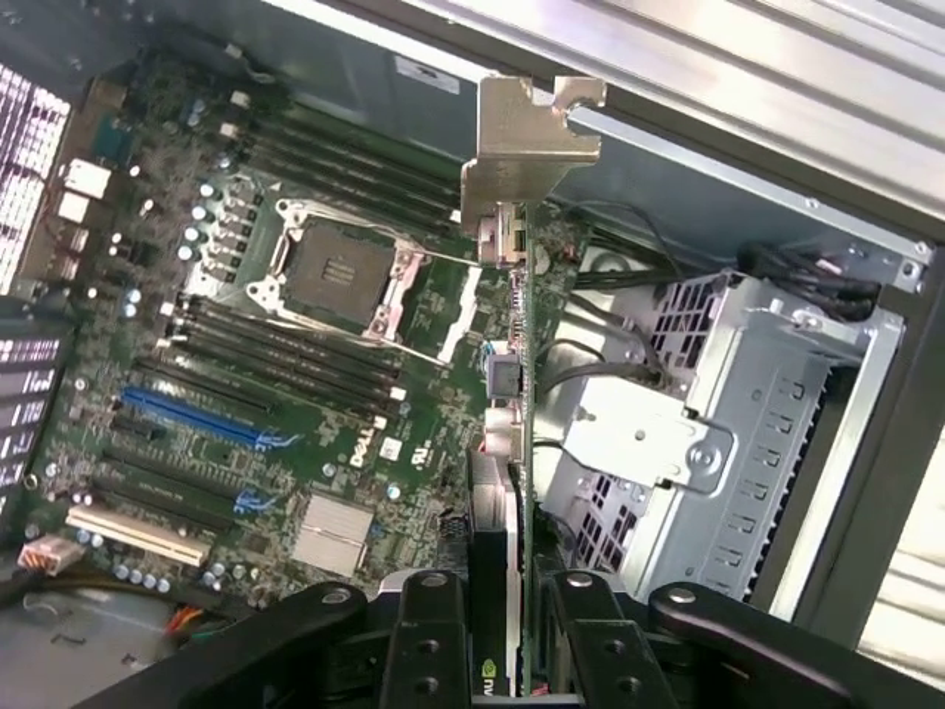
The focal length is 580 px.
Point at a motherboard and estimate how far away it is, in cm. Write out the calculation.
Location: (287, 372)
Endpoints: (209, 590), (357, 129)
Size in pixels = sqrt((357 - 209)**2 + (590 - 129)**2) = 484 px
Physical size ~ 30.8 cm
Depth = focal length * physical size / size in pixels = 580 * 30.8 / 484 = 36.9 cm
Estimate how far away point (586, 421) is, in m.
0.300
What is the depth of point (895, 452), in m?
0.238
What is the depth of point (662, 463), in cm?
30.3
